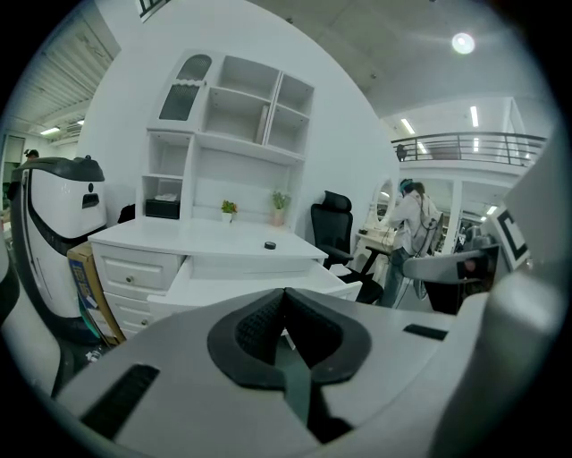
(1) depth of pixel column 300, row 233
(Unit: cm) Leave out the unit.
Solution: 124.0
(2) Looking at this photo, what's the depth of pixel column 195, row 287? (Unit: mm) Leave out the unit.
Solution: 385
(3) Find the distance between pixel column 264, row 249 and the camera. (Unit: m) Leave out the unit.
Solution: 0.540
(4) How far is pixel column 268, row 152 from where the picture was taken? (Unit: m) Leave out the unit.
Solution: 0.801
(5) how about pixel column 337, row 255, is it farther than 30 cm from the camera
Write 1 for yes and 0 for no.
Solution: 1
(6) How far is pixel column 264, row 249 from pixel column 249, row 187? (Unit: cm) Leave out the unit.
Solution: 61.6
